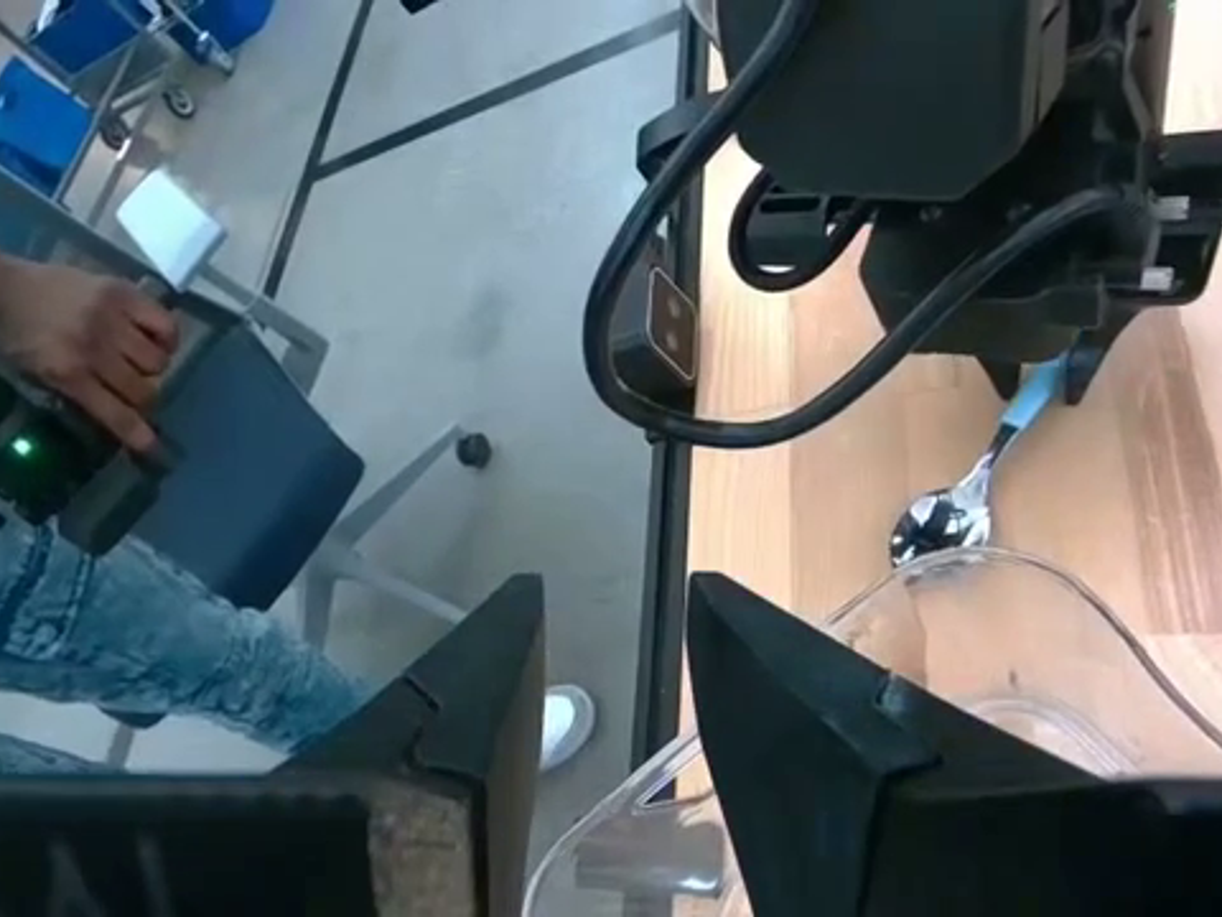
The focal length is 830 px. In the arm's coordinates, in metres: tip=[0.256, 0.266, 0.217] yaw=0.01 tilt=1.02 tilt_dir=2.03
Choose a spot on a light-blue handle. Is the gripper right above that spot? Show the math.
Light-blue handle: at (1042, 385)
Spot straight below the gripper: (960, 794)
Gap right in the image ~ 0.061 m
Gap up in the image ~ 0.137 m
Image right, in the arm's axes = (cos(yaw), sin(yaw)) = (cos(0.01), sin(0.01)) = (1.000, 0.010)
Image up, in the arm's axes = (-sin(yaw), cos(yaw)) = (-0.010, 1.000)
Move = gap right * image right + gap up * image up = 0.061 * (1.000, 0.010) + 0.137 * (-0.010, 1.000) = (0.060, 0.138) m
New position = tip + move = (0.256, 0.266) + (0.060, 0.138) = (0.316, 0.404) m
Distance to move = sqrt(0.060**2 + 0.138**2) = 0.150 m
Lined up (within 0.02 m)? 0.150 >= 0.02, so no
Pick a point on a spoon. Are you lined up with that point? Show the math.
Spoon: at (945, 520)
Spot straight below the gripper: (960, 794)
Gap right in the image ~ 0.018 m
Gap up in the image ~ 0.093 m
Image right, in the arm's axes = (cos(yaw), sin(yaw)) = (cos(0.01), sin(0.01)) = (1.000, 0.010)
Image up, in the arm's axes = (-sin(yaw), cos(yaw)) = (-0.010, 1.000)
Move = gap right * image right + gap up * image up = 0.018 * (1.000, 0.010) + 0.093 * (-0.010, 1.000) = (0.017, 0.093) m
New position = tip + move = (0.256, 0.266) + (0.017, 0.093) = (0.273, 0.359) m
Distance to move = sqrt(0.017**2 + 0.093**2) = 0.095 m
Lined up (within 0.02 m)? 0.095 >= 0.02, so no
